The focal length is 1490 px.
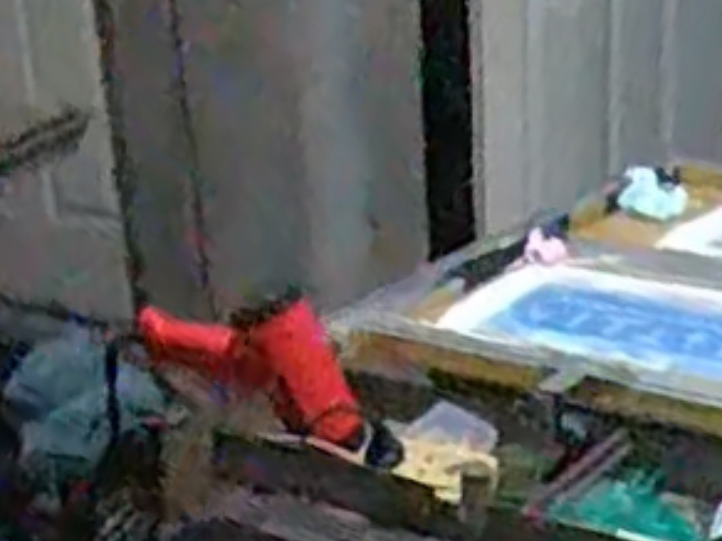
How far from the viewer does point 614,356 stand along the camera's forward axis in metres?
1.377

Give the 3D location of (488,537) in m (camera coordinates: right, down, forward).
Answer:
(0.100, 0.210, 1.165)

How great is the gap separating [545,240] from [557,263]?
0.050 m

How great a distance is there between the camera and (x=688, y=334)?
4.825 feet

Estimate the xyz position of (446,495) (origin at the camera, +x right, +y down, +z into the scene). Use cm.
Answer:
(7.1, 18.6, 122.6)

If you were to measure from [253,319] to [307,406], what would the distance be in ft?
0.296

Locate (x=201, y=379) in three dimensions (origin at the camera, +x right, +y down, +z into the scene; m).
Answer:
(-0.139, 0.095, 1.287)

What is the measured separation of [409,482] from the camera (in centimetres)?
124.7

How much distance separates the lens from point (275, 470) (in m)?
1.266

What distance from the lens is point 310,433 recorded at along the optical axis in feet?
4.302

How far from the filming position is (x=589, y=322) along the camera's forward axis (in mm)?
1512

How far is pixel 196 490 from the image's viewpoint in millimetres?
1245

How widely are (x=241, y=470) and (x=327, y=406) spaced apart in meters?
0.102

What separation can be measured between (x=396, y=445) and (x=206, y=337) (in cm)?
19.3

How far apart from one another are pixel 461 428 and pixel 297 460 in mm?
182

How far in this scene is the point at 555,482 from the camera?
1256mm

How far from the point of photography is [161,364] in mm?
1264

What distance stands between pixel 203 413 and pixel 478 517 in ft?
0.873
